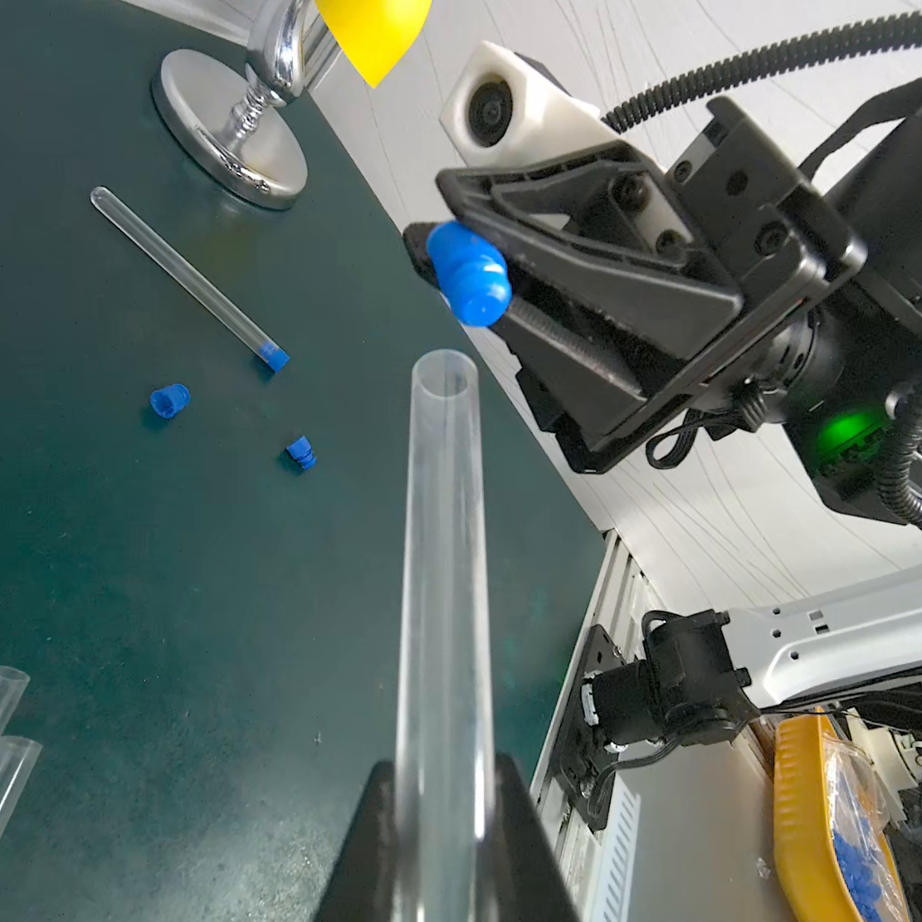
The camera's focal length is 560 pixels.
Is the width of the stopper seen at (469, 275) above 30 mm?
no
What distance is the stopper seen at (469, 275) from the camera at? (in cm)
12.8 cm
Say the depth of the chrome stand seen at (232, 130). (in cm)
50.4 cm
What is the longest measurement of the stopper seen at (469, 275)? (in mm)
26 mm
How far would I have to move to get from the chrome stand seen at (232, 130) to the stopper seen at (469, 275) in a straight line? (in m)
0.490 m
